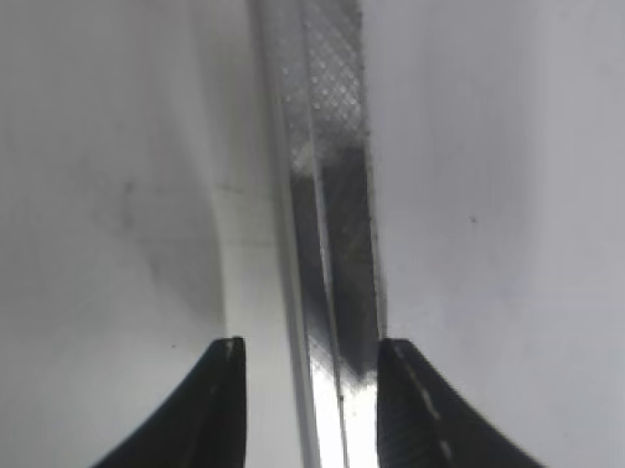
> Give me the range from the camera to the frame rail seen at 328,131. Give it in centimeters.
About 12.0 cm.
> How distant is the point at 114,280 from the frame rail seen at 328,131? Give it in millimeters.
About 53 mm, straight-line.
